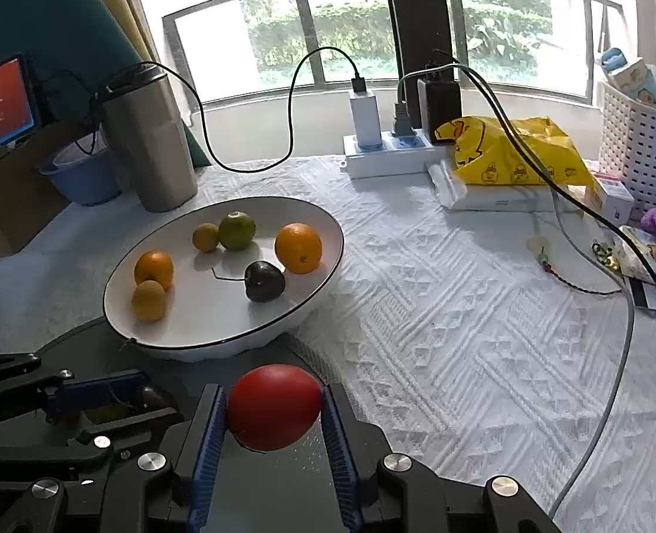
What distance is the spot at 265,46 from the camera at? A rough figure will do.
1685 mm
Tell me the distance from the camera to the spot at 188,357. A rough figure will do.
184 mm
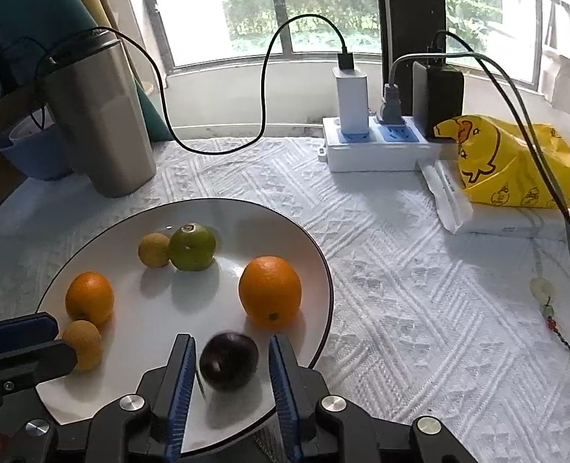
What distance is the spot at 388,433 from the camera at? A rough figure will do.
69 mm
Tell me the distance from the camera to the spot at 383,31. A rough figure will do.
333 mm
